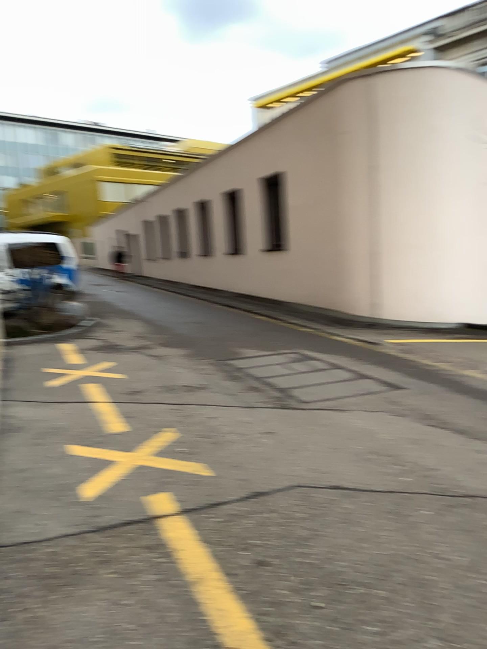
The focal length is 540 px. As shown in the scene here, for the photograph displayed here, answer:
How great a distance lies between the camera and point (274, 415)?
4668mm

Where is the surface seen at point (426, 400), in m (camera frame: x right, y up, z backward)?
(1.69, -0.77, -4.94)

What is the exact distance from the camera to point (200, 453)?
12.7 feet

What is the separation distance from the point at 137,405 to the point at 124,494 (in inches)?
70.3

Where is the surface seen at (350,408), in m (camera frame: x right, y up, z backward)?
(0.96, -0.81, -4.81)

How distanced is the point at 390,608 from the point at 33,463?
2564 mm

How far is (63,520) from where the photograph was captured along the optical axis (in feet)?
9.70

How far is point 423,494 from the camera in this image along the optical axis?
317 cm

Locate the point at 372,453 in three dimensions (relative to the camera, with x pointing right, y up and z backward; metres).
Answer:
(0.92, -0.96, -3.79)

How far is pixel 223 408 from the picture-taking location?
491 centimetres

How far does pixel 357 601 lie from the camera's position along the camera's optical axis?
2242 millimetres

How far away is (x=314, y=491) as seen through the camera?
3.24 metres

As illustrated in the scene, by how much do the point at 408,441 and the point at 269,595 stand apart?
2069mm

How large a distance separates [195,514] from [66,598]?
88 cm

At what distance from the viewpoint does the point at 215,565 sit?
2.52 m

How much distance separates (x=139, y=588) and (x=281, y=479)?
4.26 feet

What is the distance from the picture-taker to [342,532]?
2.78 metres
